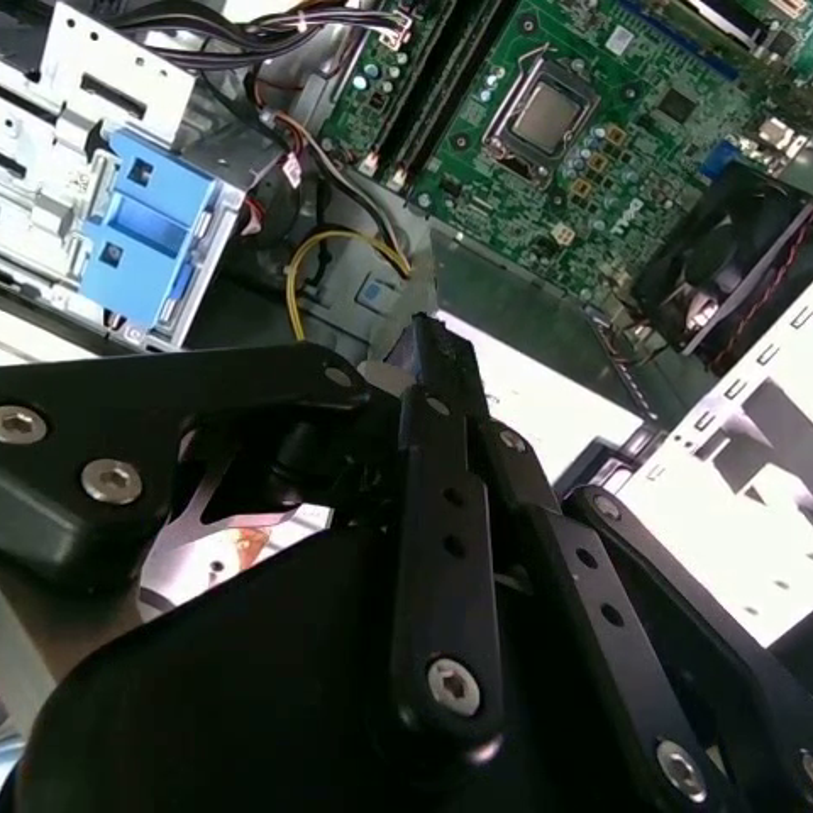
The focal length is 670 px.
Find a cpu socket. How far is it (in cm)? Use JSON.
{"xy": [551, 102], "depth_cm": 40.7}
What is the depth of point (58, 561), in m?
0.071
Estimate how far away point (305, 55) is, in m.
0.417
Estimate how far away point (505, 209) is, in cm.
44.6
